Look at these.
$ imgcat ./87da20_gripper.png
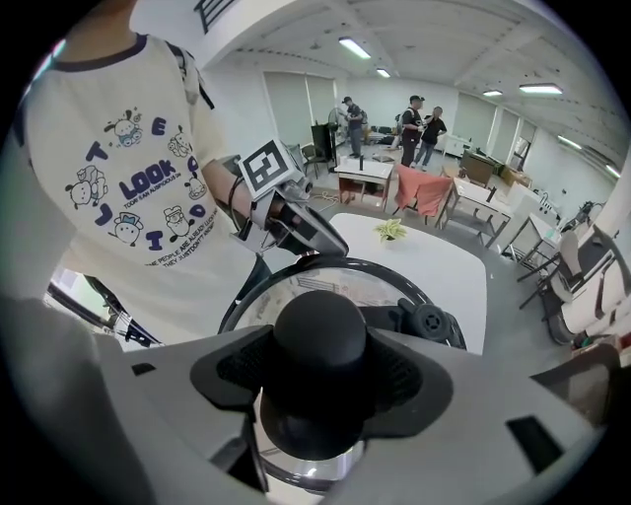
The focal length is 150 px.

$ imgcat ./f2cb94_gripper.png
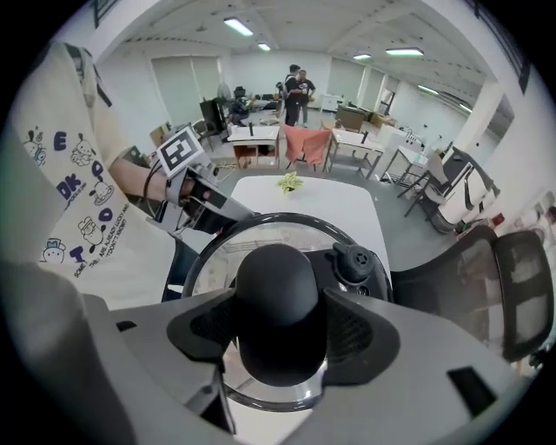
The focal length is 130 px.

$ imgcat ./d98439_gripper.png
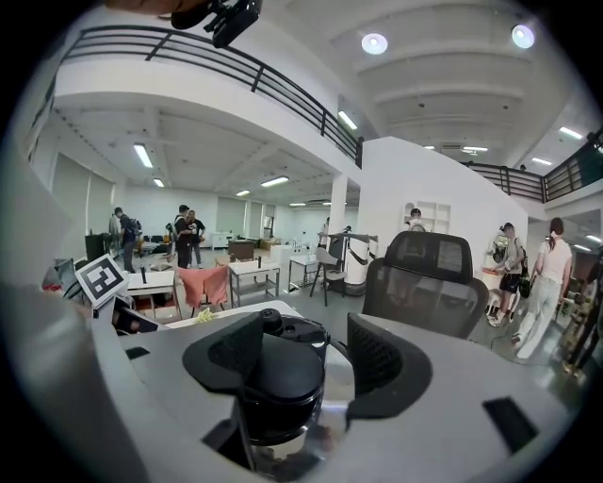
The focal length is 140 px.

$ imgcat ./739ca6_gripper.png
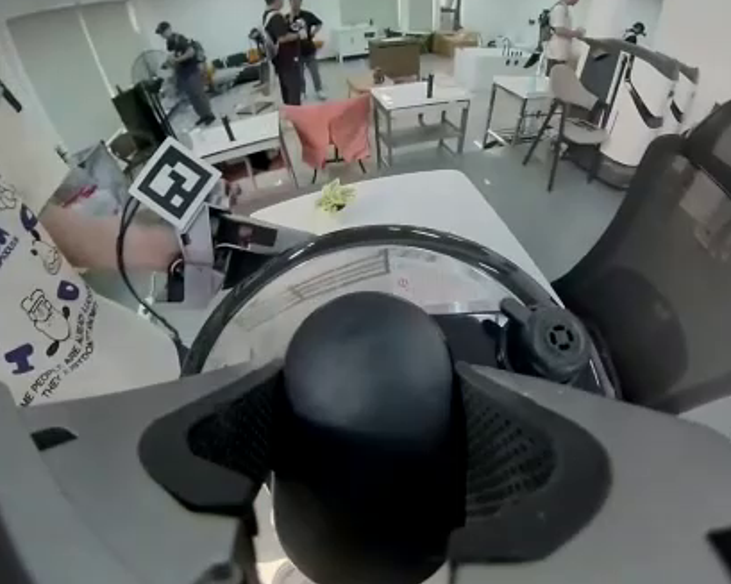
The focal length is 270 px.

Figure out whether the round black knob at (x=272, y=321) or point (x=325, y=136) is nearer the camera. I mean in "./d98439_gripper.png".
round black knob at (x=272, y=321)
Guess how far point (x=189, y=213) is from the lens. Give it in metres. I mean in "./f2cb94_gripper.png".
0.18
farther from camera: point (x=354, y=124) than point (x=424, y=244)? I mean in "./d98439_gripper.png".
Yes.
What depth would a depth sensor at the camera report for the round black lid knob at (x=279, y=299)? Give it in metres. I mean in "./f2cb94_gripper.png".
0.09
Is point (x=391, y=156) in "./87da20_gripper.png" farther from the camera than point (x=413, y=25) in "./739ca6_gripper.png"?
No.
